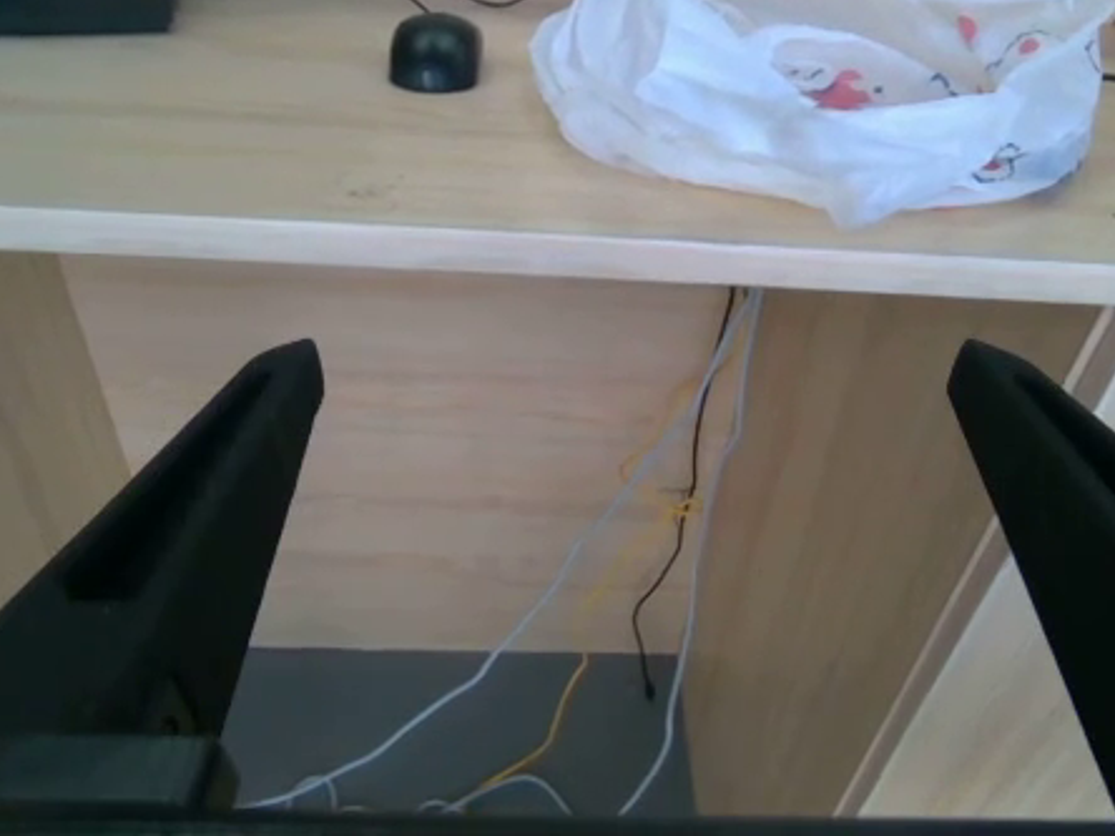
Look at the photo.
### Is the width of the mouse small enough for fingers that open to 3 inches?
Yep.

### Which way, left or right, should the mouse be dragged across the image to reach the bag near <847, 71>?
Right.

